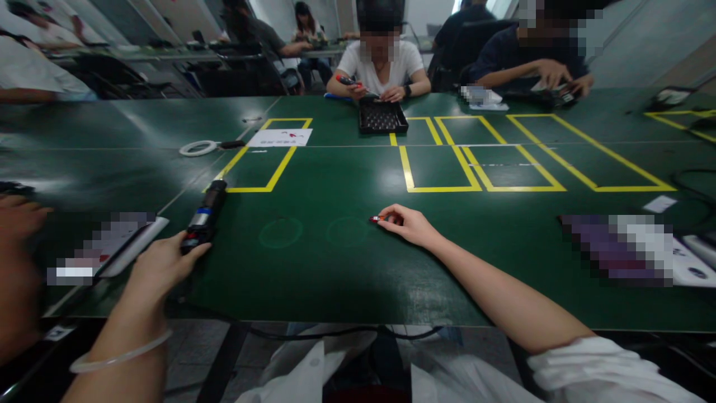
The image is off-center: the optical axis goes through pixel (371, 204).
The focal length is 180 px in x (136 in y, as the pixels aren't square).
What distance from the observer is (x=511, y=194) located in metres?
0.441

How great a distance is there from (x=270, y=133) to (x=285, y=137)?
0.085 m

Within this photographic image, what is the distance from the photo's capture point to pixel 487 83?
875mm

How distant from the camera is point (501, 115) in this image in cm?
78.5

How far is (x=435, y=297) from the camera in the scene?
0.934 ft

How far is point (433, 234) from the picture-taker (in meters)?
0.304

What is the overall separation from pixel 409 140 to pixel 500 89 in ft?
2.338

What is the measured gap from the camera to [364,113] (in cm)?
79.4

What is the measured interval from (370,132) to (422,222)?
564mm

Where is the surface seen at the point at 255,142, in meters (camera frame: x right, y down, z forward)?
(-0.432, -0.304, 0.660)

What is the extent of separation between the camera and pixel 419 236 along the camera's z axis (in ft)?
1.009

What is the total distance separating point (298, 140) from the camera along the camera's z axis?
663 mm

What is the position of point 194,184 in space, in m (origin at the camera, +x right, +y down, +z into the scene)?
(-0.516, -0.074, 0.517)

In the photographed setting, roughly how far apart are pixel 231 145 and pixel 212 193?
35.7 cm

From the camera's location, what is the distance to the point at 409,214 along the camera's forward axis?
1.056ft

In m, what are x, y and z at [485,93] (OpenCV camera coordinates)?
(0.552, -0.710, 0.858)

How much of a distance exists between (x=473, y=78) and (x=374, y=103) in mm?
521
